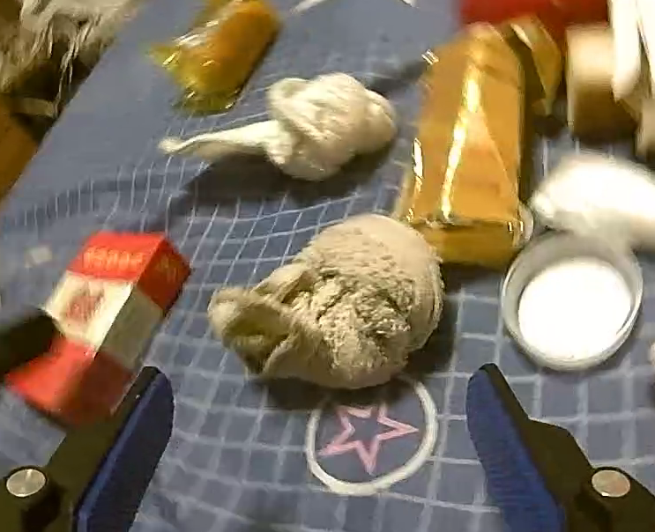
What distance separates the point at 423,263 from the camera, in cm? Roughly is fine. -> About 16 cm
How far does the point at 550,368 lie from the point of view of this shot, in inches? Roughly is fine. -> About 6 in
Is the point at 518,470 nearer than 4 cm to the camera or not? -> No
